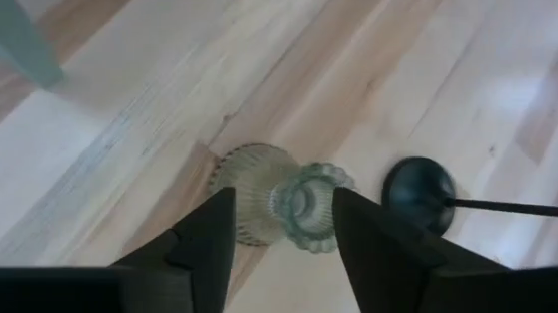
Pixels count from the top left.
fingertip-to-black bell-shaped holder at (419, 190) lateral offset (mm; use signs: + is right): 111
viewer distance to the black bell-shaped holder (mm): 243
